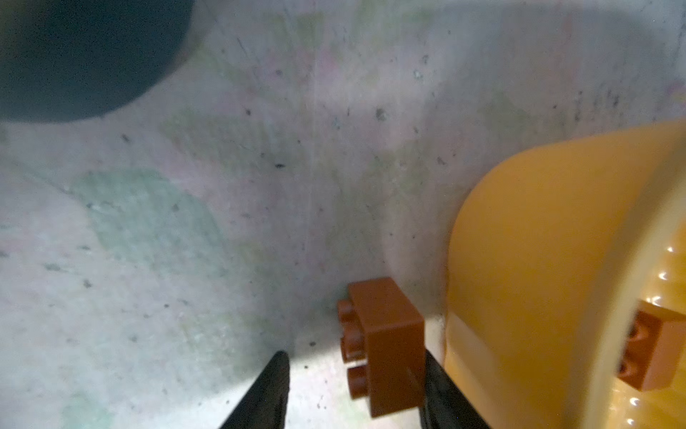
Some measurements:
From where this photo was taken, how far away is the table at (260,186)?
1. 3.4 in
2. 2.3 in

1.

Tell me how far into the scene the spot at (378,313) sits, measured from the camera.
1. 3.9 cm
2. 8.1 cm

2.

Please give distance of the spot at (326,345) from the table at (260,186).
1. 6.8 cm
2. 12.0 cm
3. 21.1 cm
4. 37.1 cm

1.

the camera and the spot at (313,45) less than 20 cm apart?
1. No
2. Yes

2.

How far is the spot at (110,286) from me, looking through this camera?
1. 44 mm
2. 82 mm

2.

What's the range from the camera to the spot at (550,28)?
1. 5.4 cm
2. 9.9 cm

2.

